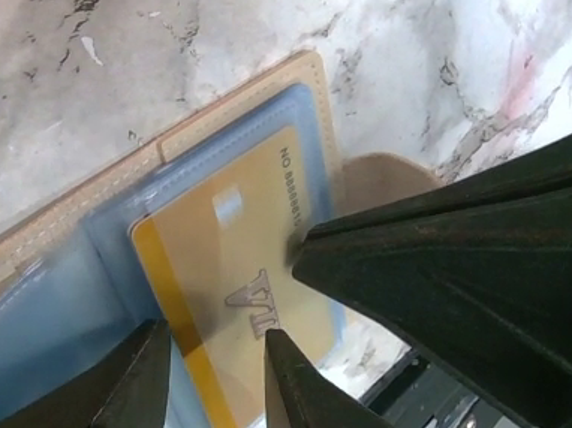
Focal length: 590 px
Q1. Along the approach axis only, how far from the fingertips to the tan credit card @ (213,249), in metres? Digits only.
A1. 0.021

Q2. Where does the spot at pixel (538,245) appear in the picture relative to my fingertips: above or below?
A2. above

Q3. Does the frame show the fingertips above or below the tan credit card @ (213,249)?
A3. below

